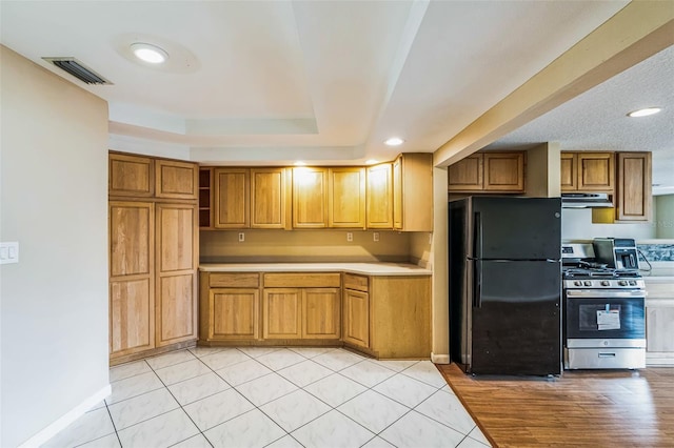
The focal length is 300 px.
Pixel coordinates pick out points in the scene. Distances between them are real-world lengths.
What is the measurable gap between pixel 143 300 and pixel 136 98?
6.15 ft

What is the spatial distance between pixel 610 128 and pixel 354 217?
2430mm

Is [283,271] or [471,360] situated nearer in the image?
[471,360]

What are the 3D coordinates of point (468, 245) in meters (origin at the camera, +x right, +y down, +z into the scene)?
(1.21, 0.20, 2.76)

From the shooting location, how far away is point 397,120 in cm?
209

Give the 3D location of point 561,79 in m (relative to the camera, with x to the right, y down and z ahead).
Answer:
(1.00, -0.64, 1.33)

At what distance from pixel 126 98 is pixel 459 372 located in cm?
364

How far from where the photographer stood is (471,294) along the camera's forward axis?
271 centimetres

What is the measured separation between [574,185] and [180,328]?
4.41m

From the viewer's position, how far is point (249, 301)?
331 cm

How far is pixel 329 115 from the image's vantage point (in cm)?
234

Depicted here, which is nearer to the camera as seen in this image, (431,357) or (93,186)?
(93,186)

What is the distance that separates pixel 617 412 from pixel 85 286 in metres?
3.90

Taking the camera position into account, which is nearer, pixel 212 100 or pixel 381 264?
pixel 212 100

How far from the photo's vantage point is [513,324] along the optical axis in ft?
8.61

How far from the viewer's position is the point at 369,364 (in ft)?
9.57

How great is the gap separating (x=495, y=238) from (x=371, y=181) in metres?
1.47

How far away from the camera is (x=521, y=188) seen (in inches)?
127

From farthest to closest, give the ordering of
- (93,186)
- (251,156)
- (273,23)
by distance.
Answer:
(251,156)
(93,186)
(273,23)

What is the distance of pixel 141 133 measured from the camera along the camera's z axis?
8.98ft

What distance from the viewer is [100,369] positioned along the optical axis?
7.33ft

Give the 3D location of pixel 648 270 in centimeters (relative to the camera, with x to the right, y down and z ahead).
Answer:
(345, 52, 333)

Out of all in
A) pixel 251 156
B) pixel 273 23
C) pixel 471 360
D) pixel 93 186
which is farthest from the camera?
pixel 251 156
